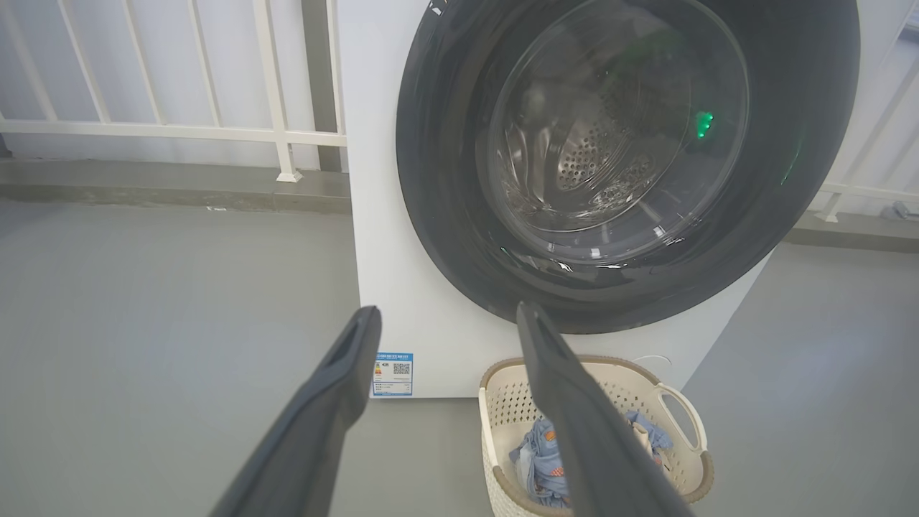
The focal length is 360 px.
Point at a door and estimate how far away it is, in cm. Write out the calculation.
Location: (445, 180)
Edges: (398, 167), (830, 167)
Size in the image = 830 - 398 = 432 px
True size: about 46.9 cm
Depth = focal length * true size / size in the image = 360 * 46.9 / 432 = 39.1 cm
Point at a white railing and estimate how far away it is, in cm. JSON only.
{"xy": [173, 129], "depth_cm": 106.9}
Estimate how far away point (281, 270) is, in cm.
90.9
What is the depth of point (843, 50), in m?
0.317
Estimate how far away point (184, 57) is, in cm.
98.2
